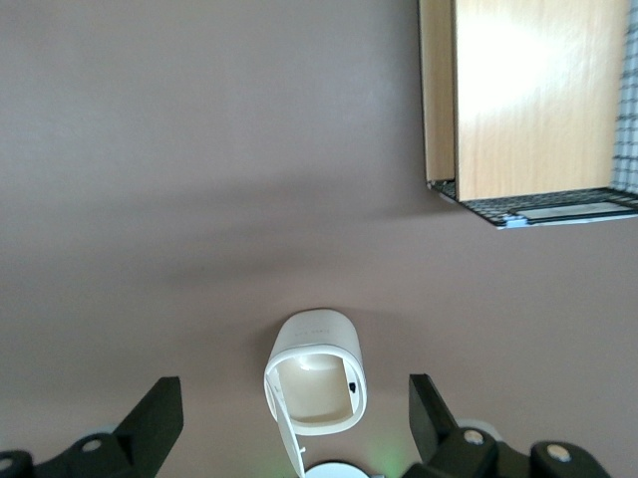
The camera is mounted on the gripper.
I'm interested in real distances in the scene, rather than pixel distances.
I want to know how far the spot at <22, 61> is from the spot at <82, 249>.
approximately 27.9 centimetres
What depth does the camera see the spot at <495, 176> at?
approximately 41.7 centimetres
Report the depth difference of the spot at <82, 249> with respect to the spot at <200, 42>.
approximately 8.9 centimetres
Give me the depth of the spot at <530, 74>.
approximately 38.9 centimetres
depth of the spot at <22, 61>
approximately 53.4 centimetres
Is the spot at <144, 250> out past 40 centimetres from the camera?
yes
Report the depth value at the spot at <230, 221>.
approximately 58.8 centimetres
